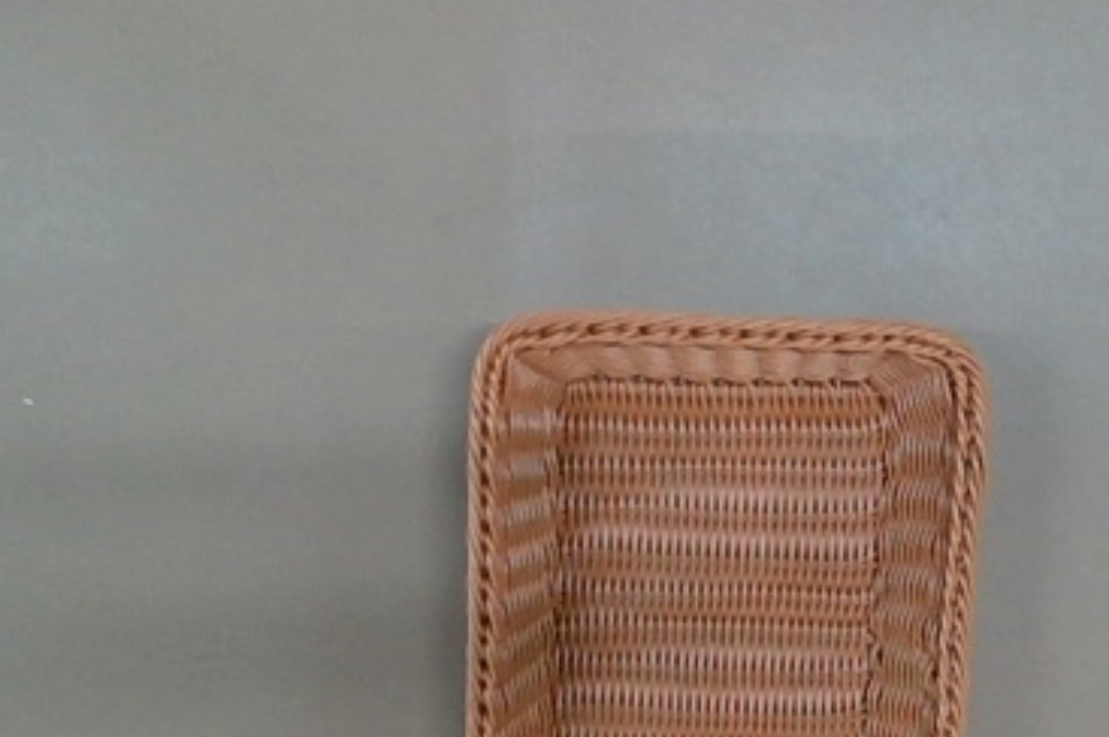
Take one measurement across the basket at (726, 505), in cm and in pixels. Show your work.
Actual size ~ 24.1 cm
Opposite edges: (474, 647), (966, 659)
Size in the image = sqrt((966 - 474)**2 + (659 - 647)**2) = 492 px
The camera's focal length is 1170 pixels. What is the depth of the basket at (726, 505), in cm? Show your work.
Depth = focal length * actual size / size in the image = 1170 * 24.1 / 492 = 57.3 cm
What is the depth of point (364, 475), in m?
0.614
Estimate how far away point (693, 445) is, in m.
0.612
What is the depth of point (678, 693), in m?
0.631
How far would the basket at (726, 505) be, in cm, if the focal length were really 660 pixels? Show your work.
Depth = focal length * actual size / size in the image = 660 * 24.1 / 492 = 32.3 cm
